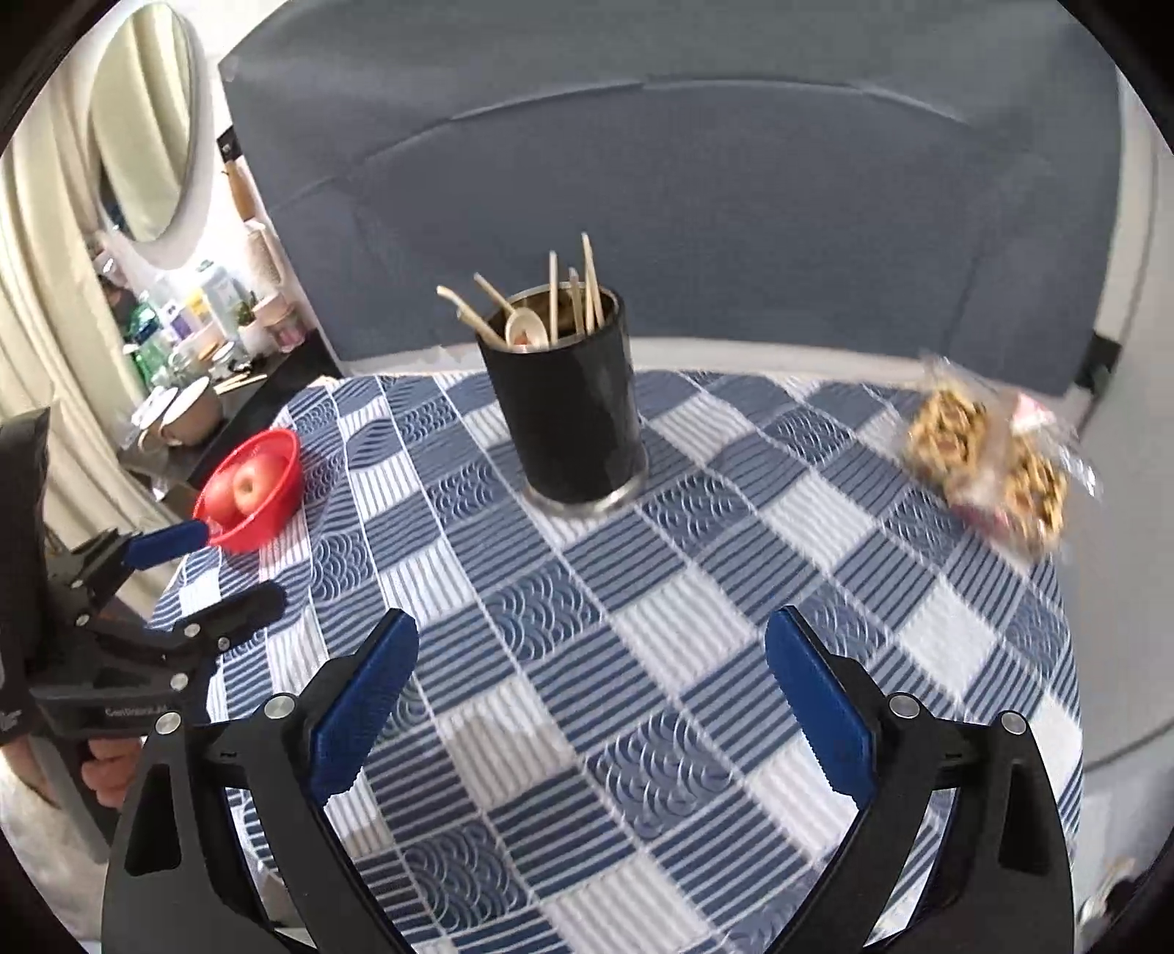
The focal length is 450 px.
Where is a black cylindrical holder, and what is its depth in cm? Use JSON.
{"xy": [569, 402], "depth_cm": 29.8}
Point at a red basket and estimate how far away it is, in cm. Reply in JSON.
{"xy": [266, 521], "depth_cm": 39.7}
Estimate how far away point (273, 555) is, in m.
0.412
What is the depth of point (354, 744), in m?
0.075
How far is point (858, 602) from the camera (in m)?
0.282
